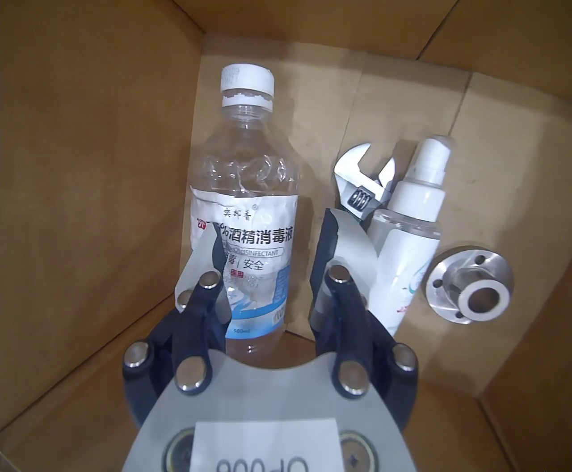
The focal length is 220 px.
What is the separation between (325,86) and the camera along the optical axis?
13.4 centimetres

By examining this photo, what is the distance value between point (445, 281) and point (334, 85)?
0.488ft

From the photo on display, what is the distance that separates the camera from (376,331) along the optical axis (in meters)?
0.075

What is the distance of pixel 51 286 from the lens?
9.8 centimetres

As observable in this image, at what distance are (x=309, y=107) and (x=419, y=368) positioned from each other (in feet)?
0.724

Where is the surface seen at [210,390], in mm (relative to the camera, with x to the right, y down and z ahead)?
(-18, 42, 54)

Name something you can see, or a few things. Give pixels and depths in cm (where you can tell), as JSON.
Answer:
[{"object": "clear plastic bottle", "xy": [244, 210]}, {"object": "box wall", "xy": [89, 134], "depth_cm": 9.9}, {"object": "metal flange", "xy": [468, 290], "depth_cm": 12.3}, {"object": "adjustable wrench", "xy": [358, 178], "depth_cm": 13.4}, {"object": "white spray bottle", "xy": [412, 224], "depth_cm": 11.5}]

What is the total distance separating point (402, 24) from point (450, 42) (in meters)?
0.027

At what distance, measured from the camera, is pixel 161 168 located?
0.487 ft

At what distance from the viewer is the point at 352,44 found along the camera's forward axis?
0.123 metres

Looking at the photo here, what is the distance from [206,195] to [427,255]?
129mm

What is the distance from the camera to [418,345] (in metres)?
0.162

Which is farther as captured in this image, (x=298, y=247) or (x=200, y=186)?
(x=298, y=247)

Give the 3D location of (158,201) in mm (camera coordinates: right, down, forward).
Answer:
(-87, -19, 154)

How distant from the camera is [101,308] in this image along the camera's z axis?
13.0 centimetres

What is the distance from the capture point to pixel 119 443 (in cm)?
9.4

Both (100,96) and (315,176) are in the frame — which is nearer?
(100,96)
